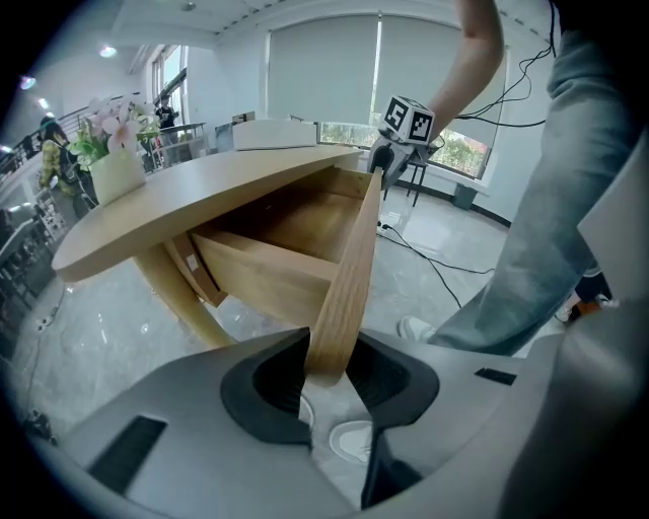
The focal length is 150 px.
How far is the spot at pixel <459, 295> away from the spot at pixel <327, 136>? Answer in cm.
~271 cm
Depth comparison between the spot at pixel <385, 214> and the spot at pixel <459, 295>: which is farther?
the spot at pixel <385, 214>
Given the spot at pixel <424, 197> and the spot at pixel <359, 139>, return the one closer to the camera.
the spot at pixel <424, 197>
